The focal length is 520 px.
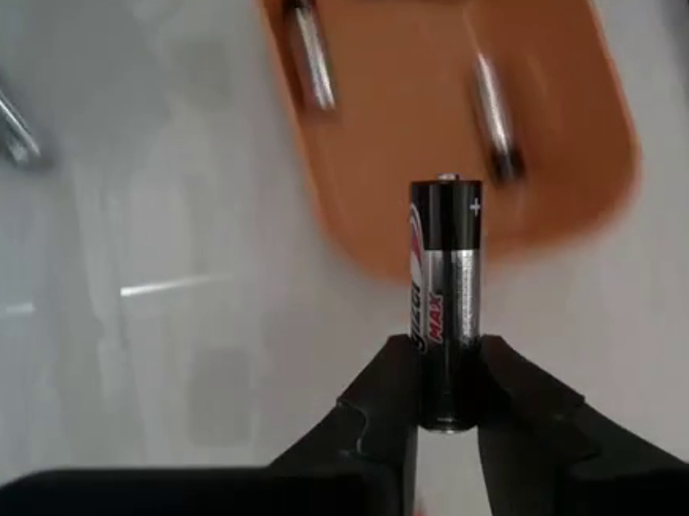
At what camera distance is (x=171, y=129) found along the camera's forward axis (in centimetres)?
20.8

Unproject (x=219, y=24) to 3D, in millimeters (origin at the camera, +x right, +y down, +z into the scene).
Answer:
(-50, -95, 216)

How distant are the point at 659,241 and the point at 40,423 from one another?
9.99 inches

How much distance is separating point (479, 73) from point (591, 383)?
0.447ft

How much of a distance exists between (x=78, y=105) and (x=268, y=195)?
8.0 cm

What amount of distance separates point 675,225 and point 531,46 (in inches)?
3.97

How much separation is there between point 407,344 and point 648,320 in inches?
6.26

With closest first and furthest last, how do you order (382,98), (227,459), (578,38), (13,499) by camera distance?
(13,499)
(578,38)
(227,459)
(382,98)

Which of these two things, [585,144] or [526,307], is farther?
[526,307]

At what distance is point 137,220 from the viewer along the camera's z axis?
202mm

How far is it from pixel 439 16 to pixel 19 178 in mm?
177

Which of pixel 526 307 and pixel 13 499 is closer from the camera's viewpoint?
pixel 13 499

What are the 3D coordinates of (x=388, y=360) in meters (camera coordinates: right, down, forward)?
(0.008, 0.018, 0.091)

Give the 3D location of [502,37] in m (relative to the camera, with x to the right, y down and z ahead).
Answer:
(0.066, -0.091, 0.209)

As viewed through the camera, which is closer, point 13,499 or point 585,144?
point 13,499

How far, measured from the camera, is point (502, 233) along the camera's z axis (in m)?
0.202

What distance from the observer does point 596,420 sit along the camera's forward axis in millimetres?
65

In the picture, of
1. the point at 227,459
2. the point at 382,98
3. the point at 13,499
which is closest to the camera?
the point at 13,499

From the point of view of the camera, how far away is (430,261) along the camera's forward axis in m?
0.093

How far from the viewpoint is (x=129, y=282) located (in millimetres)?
199

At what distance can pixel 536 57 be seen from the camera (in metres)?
0.195

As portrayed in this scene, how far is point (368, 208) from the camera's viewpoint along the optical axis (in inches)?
8.05

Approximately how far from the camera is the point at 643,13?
22.7cm
